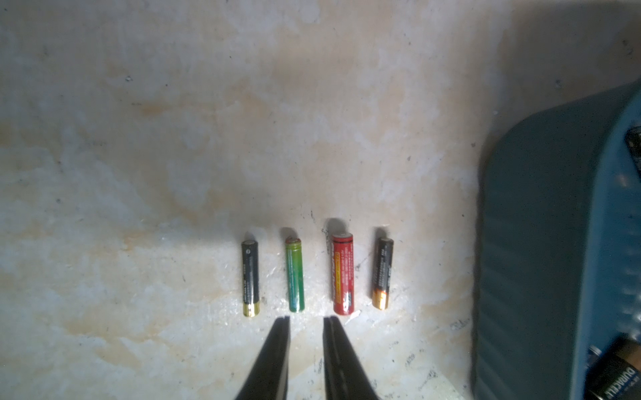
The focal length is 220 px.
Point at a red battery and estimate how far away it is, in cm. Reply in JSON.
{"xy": [344, 239], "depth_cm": 13.4}
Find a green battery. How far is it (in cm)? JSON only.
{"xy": [292, 243], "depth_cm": 13.5}
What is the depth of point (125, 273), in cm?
13.6
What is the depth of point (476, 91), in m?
0.142
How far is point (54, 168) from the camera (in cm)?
12.6
